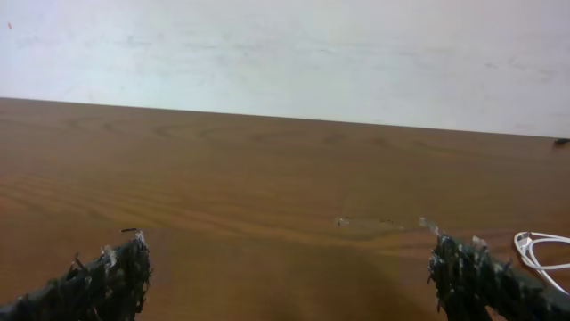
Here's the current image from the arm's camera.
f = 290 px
What's the depth to point (500, 229)? A rough figure will do. -> approx. 344 mm
Estimate how far from the lens point (118, 133) is. A rough figure will do. -> approx. 551 mm
closest to cam between point (224, 278) and point (205, 46)? -> point (224, 278)
What is the depth value of point (485, 72)? A rough figure will do. -> approx. 523 mm
